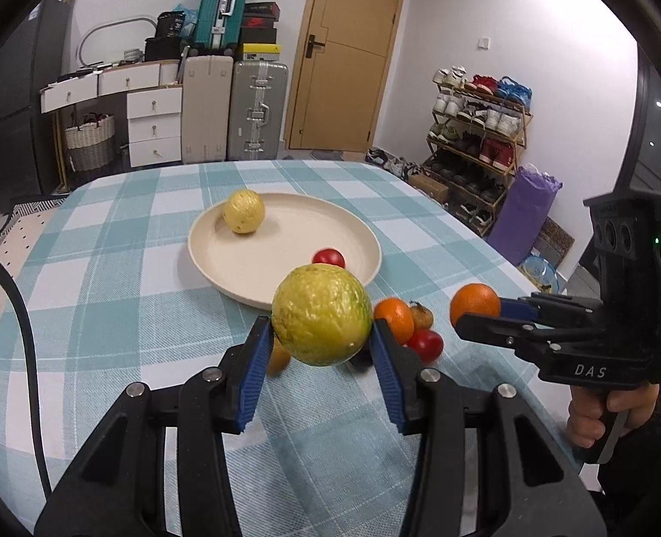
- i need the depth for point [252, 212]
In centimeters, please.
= 32.0
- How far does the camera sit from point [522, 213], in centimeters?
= 140.2
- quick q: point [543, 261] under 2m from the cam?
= yes
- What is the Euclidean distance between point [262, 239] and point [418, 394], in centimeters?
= 30.2
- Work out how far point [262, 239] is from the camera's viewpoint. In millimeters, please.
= 341
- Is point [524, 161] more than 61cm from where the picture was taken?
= yes
